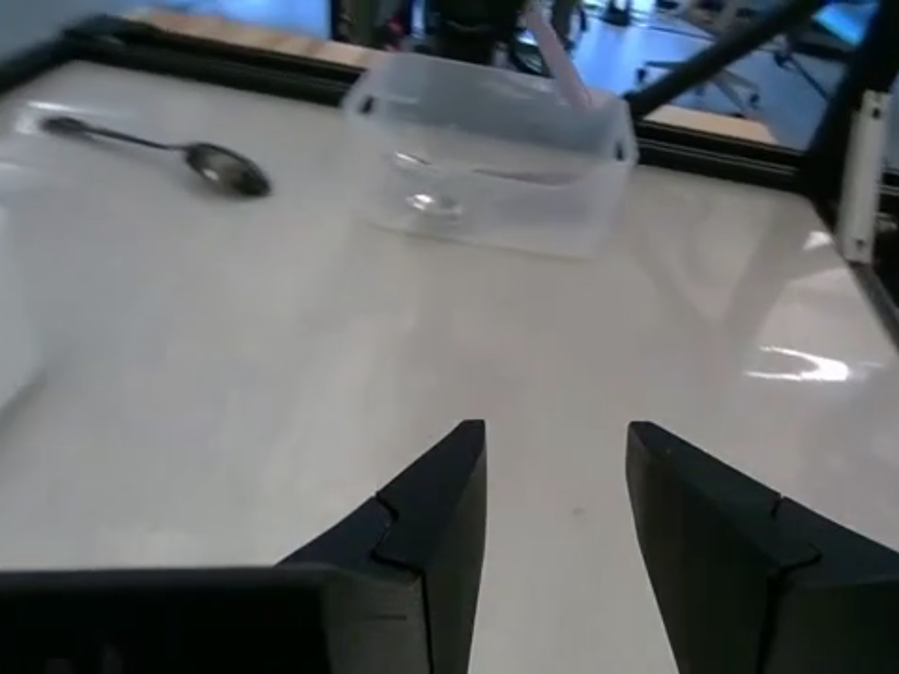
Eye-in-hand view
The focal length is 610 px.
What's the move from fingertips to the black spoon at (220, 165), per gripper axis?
22.5cm to the left, 2.6cm up and 37.6cm forward.
